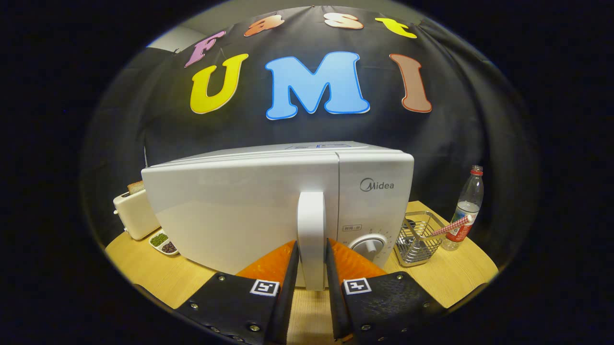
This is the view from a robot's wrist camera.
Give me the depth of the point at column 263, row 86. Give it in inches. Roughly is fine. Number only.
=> 18
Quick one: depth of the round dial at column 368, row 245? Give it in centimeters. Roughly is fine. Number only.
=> 14
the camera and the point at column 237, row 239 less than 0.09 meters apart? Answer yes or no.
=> No
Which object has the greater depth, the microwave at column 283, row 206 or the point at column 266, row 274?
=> microwave at column 283, row 206
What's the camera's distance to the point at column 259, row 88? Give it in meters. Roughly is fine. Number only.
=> 0.46
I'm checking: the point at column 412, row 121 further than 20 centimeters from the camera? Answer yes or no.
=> Yes
